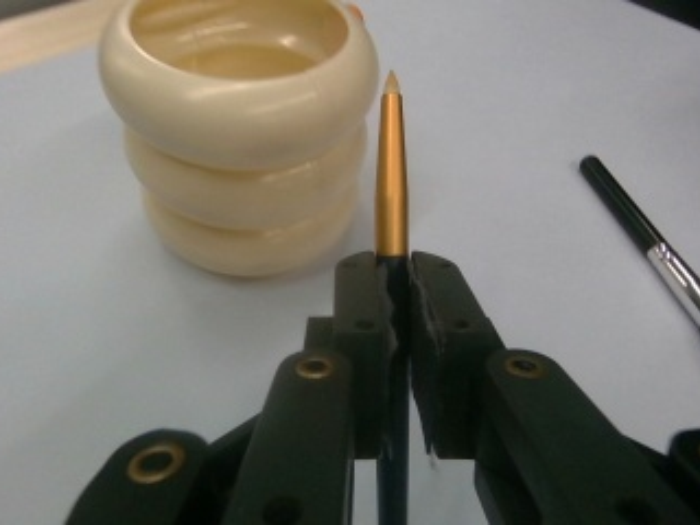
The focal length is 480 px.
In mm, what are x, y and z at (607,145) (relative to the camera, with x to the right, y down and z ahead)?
(172, -78, 316)

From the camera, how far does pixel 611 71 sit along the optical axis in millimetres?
376

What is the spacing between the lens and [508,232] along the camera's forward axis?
0.847 feet

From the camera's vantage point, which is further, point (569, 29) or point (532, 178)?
point (569, 29)

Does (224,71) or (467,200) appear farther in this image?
(467,200)

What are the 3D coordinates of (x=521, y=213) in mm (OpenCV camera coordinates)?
(97, -28, 268)

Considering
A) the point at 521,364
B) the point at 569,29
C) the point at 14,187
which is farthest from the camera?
the point at 569,29

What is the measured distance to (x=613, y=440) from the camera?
5.7 centimetres

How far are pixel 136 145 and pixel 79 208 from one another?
0.08 metres

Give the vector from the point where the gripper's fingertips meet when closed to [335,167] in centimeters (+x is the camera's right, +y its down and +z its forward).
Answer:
(-1.5, -4.5, 7.6)

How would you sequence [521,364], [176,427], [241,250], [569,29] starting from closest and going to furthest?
[521,364], [176,427], [241,250], [569,29]

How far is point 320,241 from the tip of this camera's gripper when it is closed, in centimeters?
10.7

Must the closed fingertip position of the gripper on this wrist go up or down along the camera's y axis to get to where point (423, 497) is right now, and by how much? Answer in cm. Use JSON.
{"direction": "down", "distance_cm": 7.9}

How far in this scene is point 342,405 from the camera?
0.205 feet

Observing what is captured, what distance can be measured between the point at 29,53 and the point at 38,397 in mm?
281

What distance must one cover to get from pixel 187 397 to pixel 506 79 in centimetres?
30.8

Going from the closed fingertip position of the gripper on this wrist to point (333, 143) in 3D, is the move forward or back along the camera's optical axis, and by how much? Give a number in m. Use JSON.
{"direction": "forward", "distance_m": 0.062}

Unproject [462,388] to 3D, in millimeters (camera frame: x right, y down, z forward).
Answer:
(19, 21, 79)

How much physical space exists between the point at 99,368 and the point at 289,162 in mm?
113

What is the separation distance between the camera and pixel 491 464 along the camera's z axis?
2.95 inches

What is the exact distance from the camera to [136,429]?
176 millimetres

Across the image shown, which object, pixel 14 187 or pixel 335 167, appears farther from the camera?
pixel 14 187

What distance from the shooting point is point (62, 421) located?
0.17 meters

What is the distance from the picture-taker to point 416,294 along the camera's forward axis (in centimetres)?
8.5

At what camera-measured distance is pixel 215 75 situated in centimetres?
21.7

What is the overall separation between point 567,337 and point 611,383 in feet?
0.09

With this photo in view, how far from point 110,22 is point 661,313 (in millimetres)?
274
